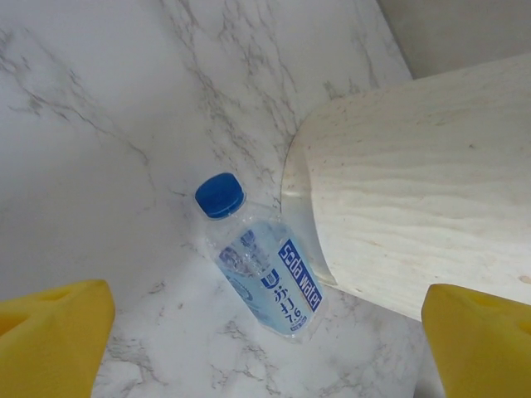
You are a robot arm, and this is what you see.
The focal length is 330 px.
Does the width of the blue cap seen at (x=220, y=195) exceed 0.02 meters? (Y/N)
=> Y
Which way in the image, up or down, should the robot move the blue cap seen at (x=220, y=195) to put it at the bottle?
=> down
